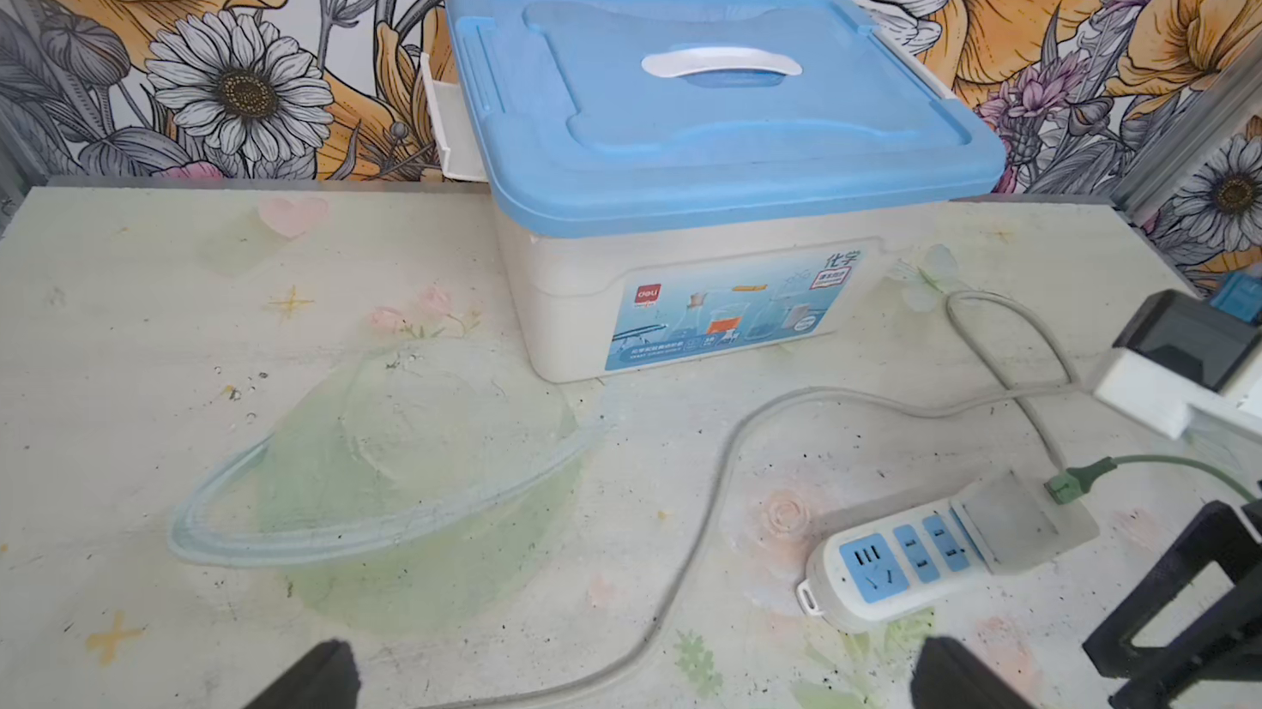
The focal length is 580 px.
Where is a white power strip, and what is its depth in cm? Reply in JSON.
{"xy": [902, 561], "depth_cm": 35.7}
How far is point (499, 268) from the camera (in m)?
0.484
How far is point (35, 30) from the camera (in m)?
0.416
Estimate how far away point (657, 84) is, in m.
0.352
